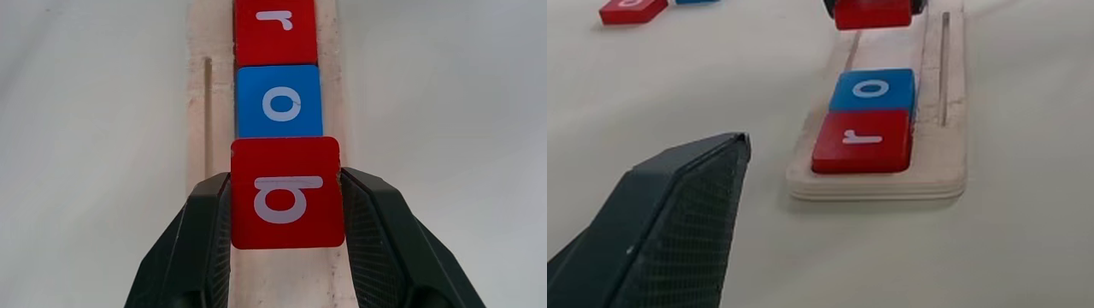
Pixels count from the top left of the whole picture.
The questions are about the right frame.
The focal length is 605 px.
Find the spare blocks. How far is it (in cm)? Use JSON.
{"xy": [630, 10], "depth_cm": 36.0}
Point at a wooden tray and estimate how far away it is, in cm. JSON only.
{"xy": [950, 132], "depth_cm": 21.9}
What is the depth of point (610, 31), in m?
0.361
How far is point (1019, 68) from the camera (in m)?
0.270
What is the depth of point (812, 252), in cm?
18.5
